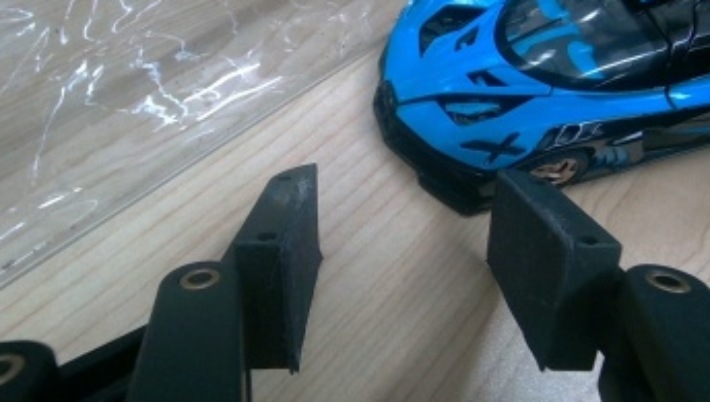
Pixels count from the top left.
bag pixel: (83, 75)
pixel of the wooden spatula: No wooden spatula in this image
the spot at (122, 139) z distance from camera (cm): 12
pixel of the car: (589, 56)
